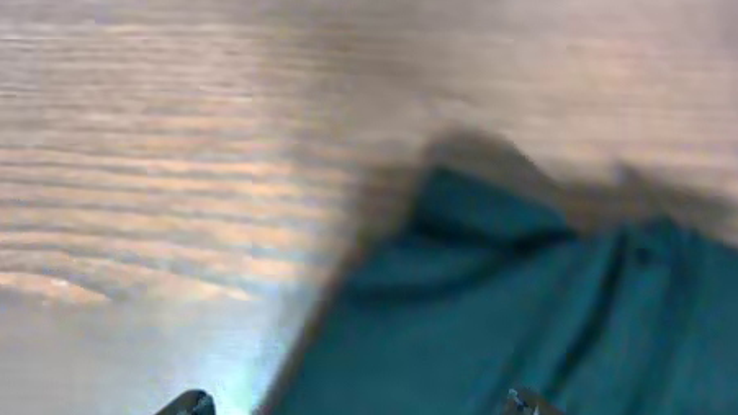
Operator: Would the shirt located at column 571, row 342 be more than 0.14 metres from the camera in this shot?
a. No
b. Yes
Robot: b.
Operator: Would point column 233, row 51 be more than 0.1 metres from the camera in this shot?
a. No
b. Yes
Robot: b.
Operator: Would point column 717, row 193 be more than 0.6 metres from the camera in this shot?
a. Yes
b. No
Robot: b.
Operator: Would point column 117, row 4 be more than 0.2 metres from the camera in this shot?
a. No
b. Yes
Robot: b.
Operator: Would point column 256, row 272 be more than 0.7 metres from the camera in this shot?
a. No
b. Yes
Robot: a.
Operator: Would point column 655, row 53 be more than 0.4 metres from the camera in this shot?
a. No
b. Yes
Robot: a.
